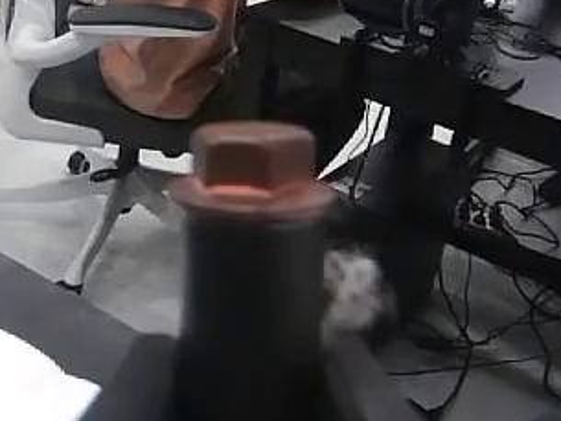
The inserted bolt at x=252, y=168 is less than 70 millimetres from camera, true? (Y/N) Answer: N
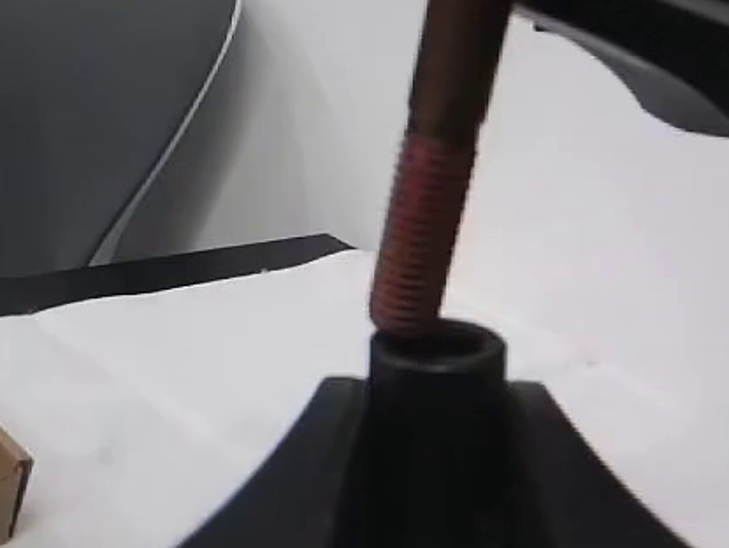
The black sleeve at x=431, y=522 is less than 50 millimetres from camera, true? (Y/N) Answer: N
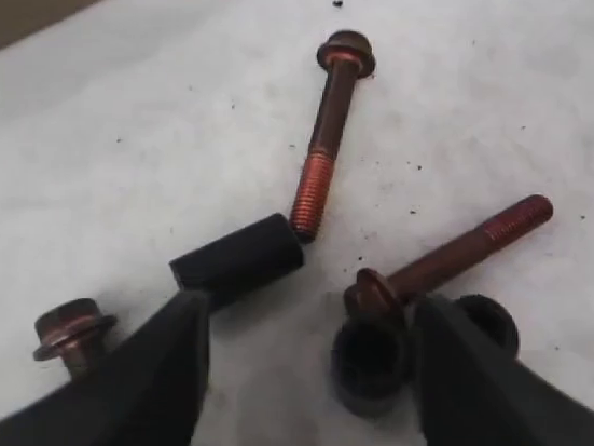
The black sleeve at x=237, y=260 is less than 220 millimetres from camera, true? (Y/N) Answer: Y
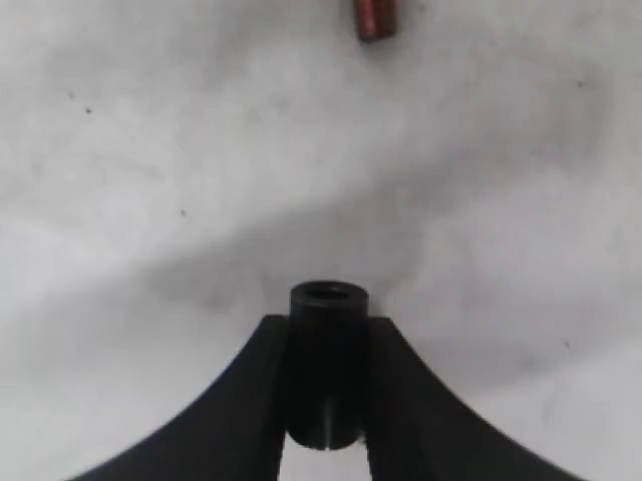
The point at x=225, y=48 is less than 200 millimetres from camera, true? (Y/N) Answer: Y
